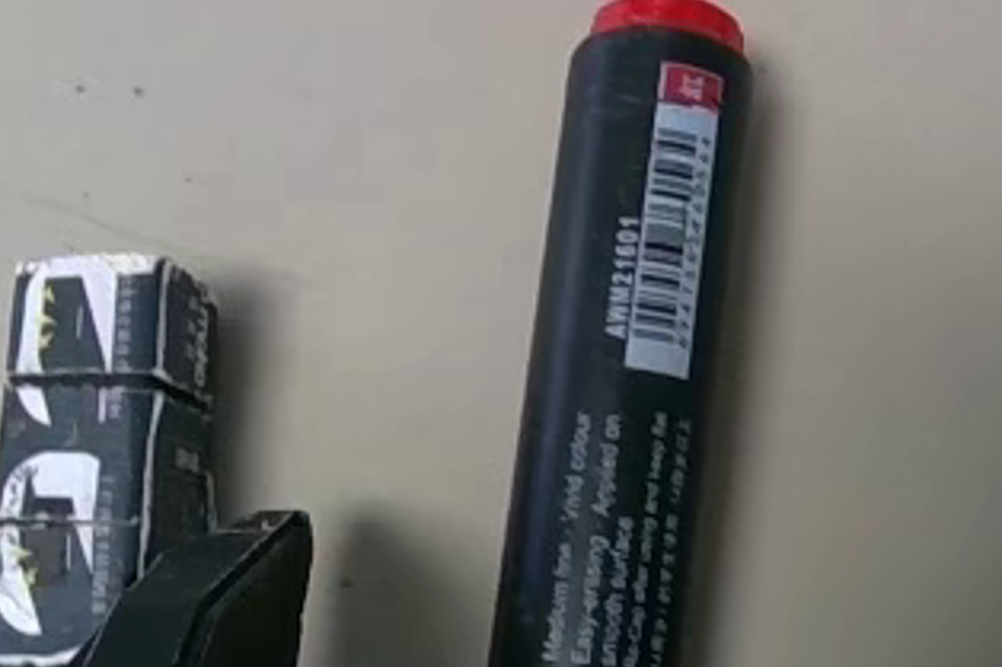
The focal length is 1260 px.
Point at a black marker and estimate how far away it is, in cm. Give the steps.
Position in the image: (611, 521)
Edge pixels: (508, 521), (692, 542)
Apparent size = sqrt((692 - 508)^2 + (542 - 521)^2) = 185 px
Actual size ≈ 1.7 cm
Distance = focal length * actual size / apparent size = 1260 * 1.7 / 185 = 11.6 cm
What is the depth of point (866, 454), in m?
0.123
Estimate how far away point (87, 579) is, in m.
0.115
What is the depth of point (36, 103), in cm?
14.2
